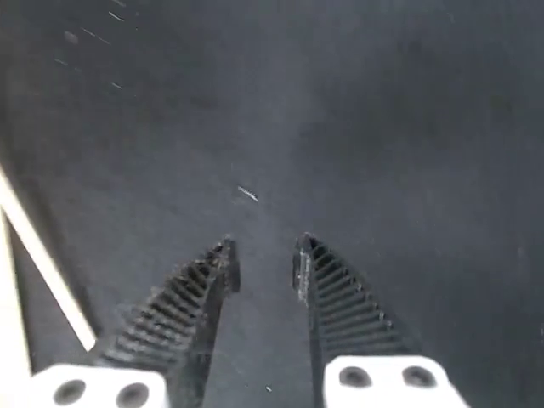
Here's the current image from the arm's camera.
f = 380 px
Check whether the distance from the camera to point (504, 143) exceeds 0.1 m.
yes
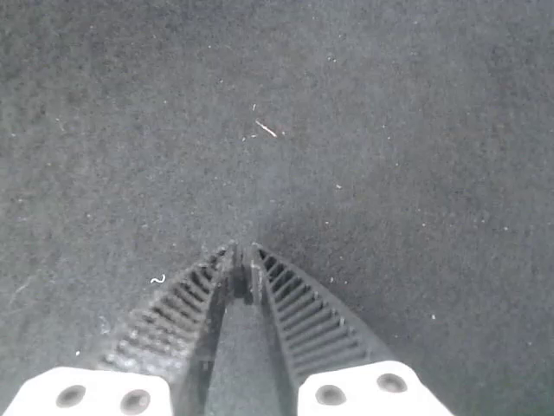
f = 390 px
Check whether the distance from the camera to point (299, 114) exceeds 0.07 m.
yes
